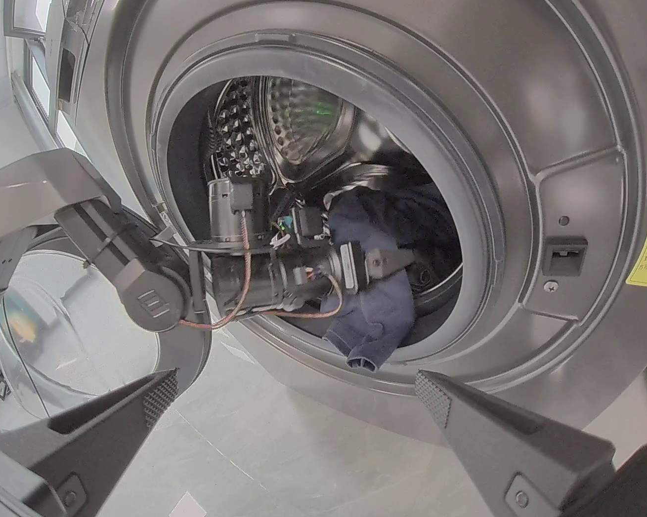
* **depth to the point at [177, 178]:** 8.9 inches
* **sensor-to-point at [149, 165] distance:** 9.1 inches
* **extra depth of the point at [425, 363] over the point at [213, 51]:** 4.9 inches
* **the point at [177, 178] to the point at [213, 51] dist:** 6.0 inches
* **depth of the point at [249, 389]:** 25.8 inches
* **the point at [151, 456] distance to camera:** 21.1 inches
